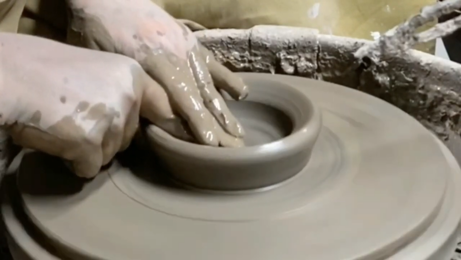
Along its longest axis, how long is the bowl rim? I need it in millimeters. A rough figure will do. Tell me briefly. Best guess, 145 mm.
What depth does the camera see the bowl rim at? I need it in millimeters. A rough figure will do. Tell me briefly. Approximately 687 mm.
